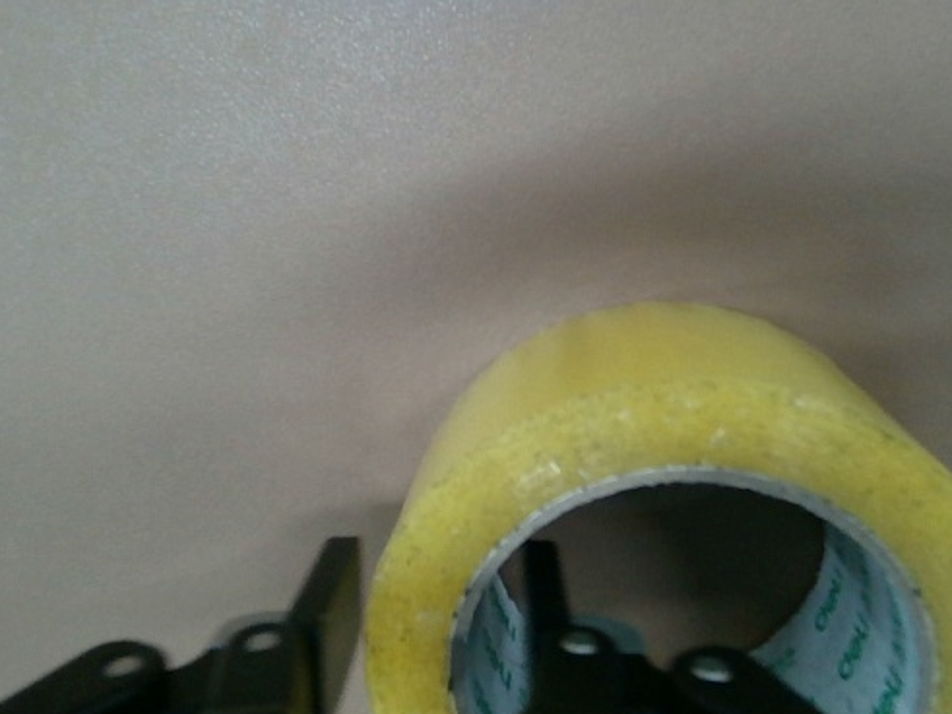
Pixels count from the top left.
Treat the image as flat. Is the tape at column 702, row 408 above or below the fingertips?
The tape at column 702, row 408 appears above the fingertips in the image.
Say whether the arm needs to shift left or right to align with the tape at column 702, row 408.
My answer: right.
